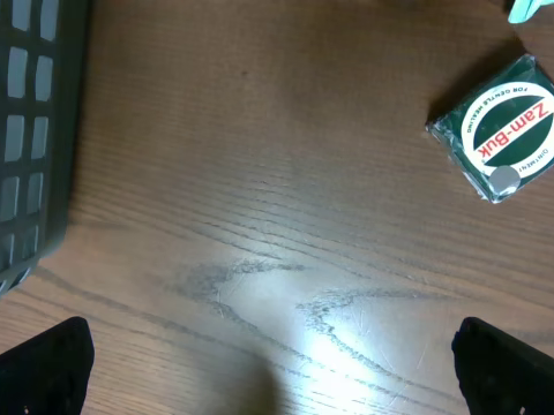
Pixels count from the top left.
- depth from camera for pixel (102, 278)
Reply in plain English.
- About 305 mm.
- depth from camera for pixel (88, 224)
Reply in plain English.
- About 298 mm.
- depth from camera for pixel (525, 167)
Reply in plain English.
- About 220 mm.
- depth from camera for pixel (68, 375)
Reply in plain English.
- About 85 mm.
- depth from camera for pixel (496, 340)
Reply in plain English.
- About 79 mm.
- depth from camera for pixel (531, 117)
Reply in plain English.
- About 215 mm.
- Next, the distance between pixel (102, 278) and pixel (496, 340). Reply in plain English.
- ~297 mm
